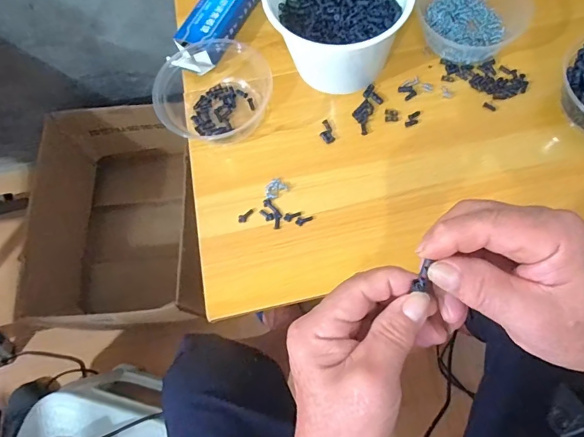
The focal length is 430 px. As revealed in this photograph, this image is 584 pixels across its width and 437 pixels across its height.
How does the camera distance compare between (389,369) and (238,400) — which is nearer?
(389,369)

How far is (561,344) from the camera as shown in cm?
20.4

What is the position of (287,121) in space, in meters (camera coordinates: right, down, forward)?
(-0.004, -0.125, 0.542)

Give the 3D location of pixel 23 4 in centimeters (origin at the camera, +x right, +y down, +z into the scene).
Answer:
(-43.3, -35.1, 73.9)

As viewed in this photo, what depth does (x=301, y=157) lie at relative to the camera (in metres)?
0.522

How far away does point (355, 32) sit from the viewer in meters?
0.463

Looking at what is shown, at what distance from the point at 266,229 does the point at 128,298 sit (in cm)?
67.1

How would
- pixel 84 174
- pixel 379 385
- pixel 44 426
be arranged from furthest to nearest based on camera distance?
1. pixel 84 174
2. pixel 44 426
3. pixel 379 385

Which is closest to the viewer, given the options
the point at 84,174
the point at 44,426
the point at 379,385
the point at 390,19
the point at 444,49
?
the point at 379,385

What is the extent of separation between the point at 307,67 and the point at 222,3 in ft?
0.511

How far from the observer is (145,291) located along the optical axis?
1.076 m

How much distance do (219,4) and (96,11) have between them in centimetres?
31.4

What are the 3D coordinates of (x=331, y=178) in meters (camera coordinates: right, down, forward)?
(0.049, -0.048, 0.506)

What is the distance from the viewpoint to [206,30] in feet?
1.838

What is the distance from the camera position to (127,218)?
1.070 metres

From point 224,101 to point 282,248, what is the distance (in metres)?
0.207

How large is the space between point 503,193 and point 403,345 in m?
0.310

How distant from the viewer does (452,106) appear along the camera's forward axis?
512 millimetres

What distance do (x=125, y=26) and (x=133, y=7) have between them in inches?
1.63

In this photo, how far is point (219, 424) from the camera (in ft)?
1.482

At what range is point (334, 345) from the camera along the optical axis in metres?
0.236

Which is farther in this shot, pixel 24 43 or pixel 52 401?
pixel 24 43

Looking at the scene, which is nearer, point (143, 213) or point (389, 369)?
point (389, 369)
